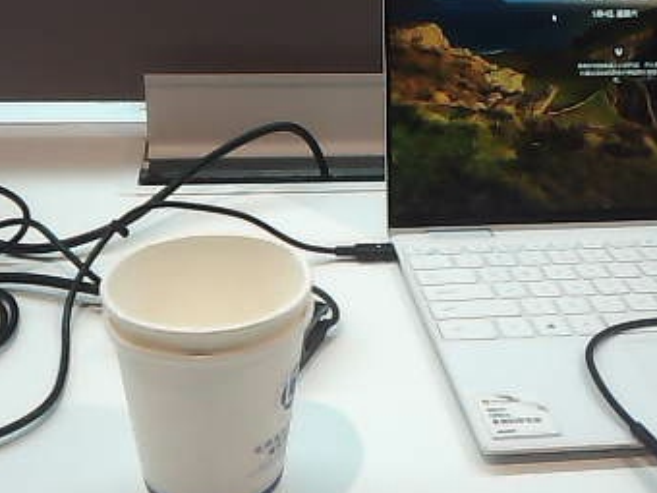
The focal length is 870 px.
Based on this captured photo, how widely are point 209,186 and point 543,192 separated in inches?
9.10

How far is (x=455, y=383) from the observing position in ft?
1.331

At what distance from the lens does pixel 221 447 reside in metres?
0.305

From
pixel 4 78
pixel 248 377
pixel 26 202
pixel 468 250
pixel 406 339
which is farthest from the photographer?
pixel 4 78

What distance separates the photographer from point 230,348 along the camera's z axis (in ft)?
0.926

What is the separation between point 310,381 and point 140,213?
18.7 centimetres

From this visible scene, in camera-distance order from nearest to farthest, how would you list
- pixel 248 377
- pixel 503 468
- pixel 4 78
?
pixel 248 377 → pixel 503 468 → pixel 4 78

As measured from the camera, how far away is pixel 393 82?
54.2 centimetres

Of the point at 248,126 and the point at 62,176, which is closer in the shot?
the point at 62,176

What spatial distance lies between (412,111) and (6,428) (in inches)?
11.89

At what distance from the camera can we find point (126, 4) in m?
0.683

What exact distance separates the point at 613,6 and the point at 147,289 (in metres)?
0.377

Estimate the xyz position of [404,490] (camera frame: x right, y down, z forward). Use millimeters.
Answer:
(30, 97, 351)

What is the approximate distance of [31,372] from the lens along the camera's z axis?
417 mm

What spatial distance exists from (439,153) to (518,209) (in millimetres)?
63

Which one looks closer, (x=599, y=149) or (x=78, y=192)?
(x=599, y=149)

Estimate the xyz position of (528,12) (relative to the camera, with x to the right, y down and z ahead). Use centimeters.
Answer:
(12.5, -14.6, 54.8)

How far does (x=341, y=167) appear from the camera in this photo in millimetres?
667

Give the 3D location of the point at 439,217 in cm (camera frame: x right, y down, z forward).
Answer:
(7.0, -1.8, 55.2)

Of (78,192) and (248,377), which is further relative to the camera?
(78,192)

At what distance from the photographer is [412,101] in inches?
21.41

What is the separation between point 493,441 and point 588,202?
24.2 cm

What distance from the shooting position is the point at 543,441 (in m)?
0.372
